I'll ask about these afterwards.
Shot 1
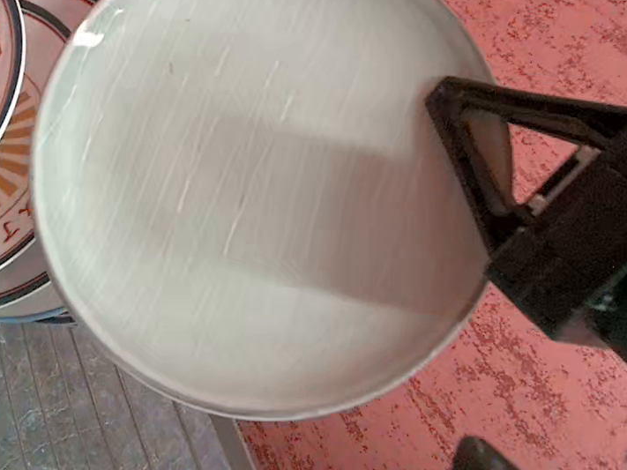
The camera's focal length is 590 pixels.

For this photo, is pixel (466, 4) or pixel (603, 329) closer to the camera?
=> Pixel (603, 329).
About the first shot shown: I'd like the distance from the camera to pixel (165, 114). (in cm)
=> Approximately 26.5 centimeters.
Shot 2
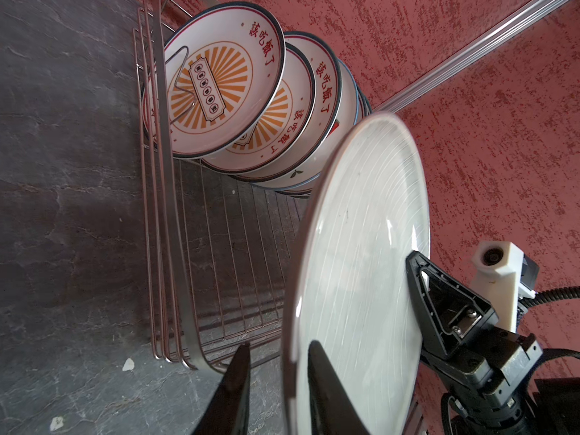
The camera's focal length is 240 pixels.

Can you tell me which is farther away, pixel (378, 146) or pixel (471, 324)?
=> Pixel (471, 324).
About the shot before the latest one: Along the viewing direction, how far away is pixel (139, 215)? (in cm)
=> Approximately 25.8 centimeters.
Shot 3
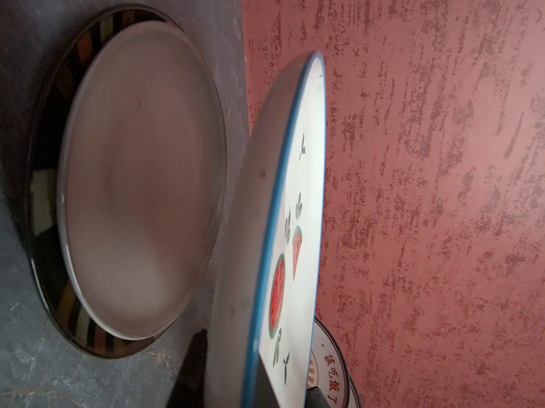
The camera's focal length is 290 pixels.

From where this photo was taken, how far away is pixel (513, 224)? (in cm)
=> Approximately 54.4 centimeters.
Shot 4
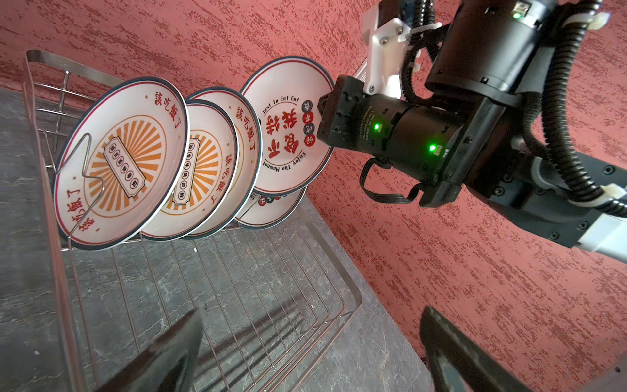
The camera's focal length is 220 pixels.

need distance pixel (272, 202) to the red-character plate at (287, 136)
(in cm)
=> Approximately 10.9 centimeters.
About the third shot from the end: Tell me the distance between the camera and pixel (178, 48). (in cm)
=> Approximately 29.1 centimeters.
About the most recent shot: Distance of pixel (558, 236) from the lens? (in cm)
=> Approximately 15.0 centimeters.
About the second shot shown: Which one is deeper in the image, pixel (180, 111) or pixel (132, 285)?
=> Pixel (180, 111).
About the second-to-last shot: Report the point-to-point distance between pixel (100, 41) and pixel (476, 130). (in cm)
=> Approximately 51.3 centimeters.
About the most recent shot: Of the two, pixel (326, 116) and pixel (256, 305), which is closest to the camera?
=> Pixel (326, 116).
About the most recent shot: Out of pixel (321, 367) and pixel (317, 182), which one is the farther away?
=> Pixel (317, 182).
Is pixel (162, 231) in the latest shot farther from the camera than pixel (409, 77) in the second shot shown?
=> No.
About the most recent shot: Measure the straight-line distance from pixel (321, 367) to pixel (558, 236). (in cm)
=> Approximately 33.6 centimeters.
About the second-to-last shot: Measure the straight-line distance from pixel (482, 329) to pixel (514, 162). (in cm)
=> Approximately 33.6 centimeters.
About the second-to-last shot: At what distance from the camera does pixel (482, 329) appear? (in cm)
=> Approximately 67.1 centimeters.
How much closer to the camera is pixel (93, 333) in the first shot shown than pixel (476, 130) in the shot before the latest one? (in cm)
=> 23.9 centimeters.
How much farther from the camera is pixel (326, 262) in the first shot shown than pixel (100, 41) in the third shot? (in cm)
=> 12.3 centimeters.
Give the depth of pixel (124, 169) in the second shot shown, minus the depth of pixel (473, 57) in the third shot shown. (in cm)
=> -18.1 centimeters.
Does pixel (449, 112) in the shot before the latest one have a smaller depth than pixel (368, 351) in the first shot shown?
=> No.
